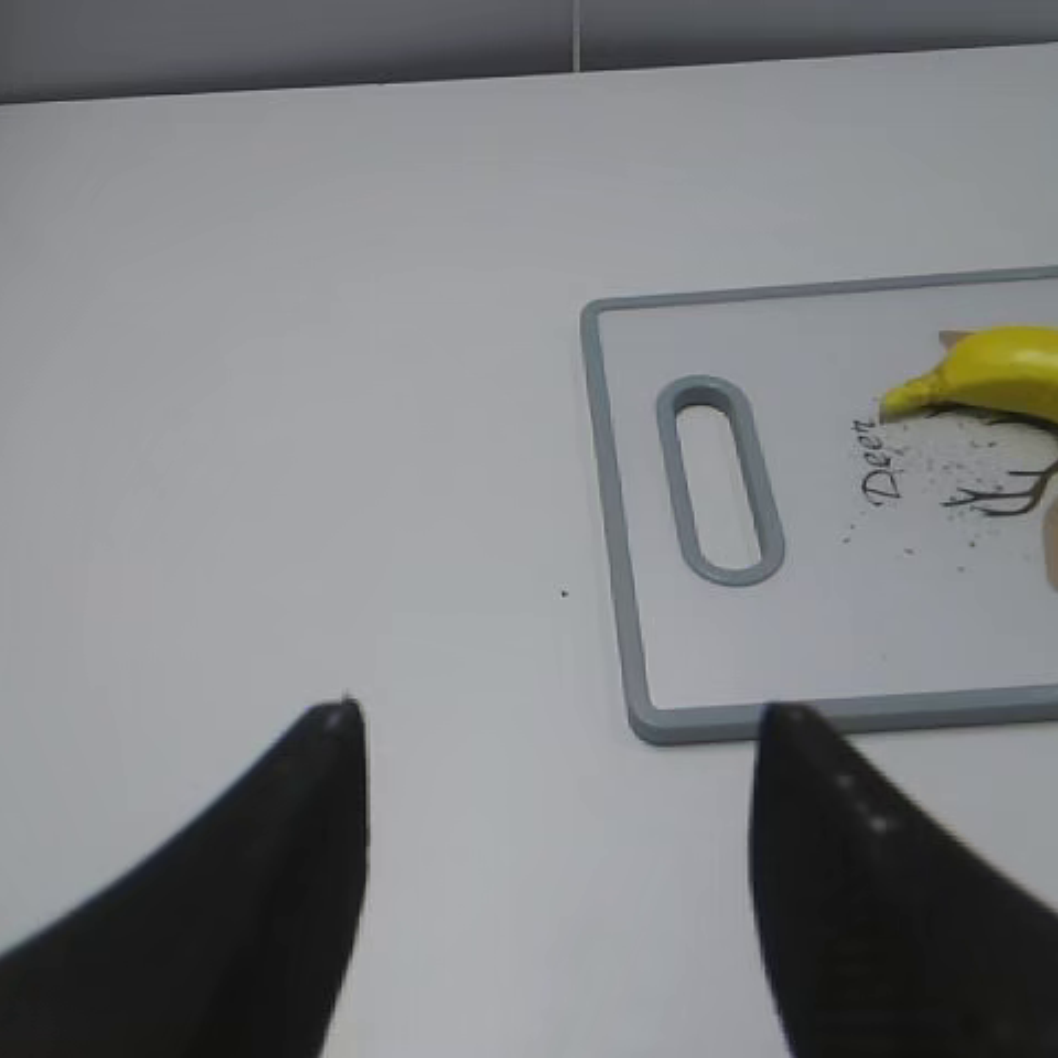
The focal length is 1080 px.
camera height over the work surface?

The camera is at 34.4 cm.

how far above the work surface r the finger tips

The tips are 23.2 cm up.

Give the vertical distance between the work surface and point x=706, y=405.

Its height is 0.0 cm.

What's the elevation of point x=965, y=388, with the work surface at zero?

Its height is 2.0 cm.

